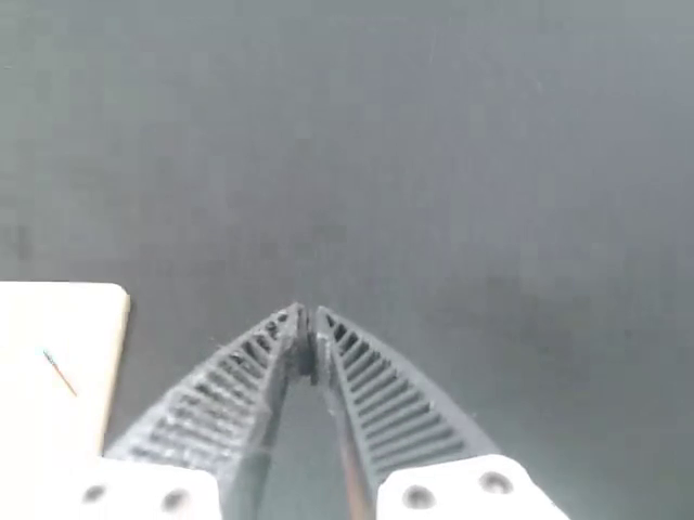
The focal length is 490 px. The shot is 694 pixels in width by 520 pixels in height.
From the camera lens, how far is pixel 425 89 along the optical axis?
1.139 feet

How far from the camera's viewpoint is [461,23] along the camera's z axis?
373mm

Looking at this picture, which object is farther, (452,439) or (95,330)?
(95,330)

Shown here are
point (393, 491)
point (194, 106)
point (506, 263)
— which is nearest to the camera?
point (393, 491)

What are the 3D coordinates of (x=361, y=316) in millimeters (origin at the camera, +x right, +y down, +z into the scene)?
(12, 37, 280)

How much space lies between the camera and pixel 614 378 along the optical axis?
0.27 meters

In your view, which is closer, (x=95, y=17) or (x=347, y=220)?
(x=347, y=220)

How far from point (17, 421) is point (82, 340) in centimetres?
5.0

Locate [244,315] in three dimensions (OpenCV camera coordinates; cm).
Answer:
(-5.5, 3.6, 27.9)

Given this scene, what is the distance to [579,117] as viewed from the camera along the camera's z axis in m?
0.34

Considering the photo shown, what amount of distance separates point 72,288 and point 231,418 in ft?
0.77

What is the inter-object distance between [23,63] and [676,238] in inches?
17.93

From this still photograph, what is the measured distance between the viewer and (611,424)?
259 mm

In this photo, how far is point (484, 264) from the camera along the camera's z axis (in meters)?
0.29

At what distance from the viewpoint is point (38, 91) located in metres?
0.34

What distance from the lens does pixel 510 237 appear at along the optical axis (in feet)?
0.99

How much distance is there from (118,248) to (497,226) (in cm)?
23.0

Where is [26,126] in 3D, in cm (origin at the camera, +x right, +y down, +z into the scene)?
(-21.1, -8.5, 33.2)

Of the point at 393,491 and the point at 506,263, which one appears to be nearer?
the point at 393,491

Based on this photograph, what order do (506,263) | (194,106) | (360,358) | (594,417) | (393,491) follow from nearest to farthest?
(393,491) → (360,358) → (594,417) → (506,263) → (194,106)

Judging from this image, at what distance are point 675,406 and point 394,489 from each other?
0.846 ft

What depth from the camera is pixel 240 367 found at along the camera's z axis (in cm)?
10.5

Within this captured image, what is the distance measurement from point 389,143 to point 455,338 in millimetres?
136
